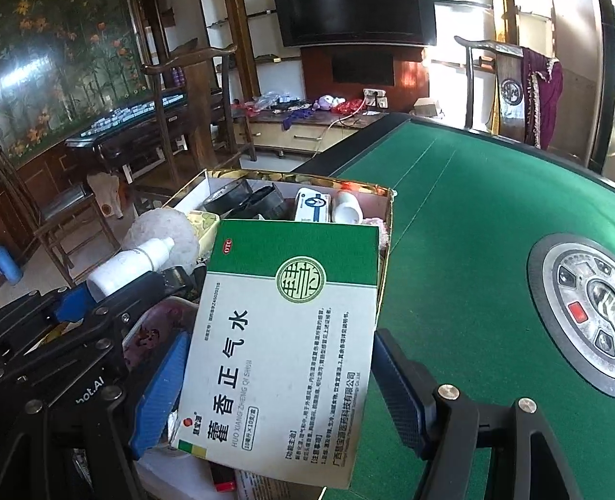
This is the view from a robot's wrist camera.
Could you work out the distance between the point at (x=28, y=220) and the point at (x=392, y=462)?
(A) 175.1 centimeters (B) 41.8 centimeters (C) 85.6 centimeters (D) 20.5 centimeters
A
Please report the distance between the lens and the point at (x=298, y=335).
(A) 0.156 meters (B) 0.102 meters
B
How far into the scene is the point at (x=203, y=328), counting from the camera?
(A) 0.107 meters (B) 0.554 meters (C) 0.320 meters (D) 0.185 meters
A
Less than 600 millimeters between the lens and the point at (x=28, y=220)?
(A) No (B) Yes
A
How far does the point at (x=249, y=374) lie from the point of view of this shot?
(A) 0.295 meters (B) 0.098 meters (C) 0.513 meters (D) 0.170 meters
B
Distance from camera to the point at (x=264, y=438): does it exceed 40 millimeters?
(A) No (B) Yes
B
